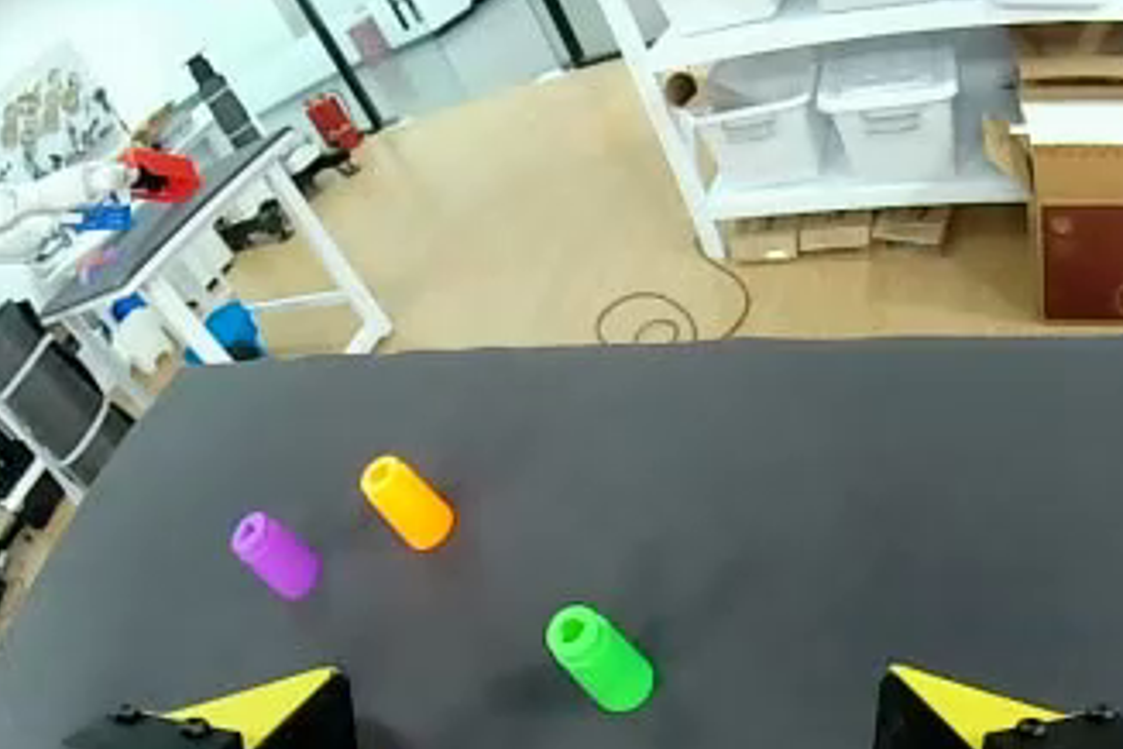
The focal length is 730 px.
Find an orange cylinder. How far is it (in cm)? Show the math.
Position in the image: (393, 486)
Endpoints: (370, 464), (442, 537)
Size in pixels = √((442 − 370)² + (537 − 464)²) = 103 px
Real size ≈ 6.0 cm
Distance from the camera = focal length × real size ÷ size in pixels = 730 × 6.0 ÷ 103 = 42.5 cm
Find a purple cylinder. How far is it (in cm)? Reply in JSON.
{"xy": [262, 537], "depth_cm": 40.4}
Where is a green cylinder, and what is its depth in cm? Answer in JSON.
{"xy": [585, 640], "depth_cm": 27.7}
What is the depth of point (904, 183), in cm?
155.2
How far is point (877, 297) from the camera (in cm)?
158.1
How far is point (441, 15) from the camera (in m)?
3.579
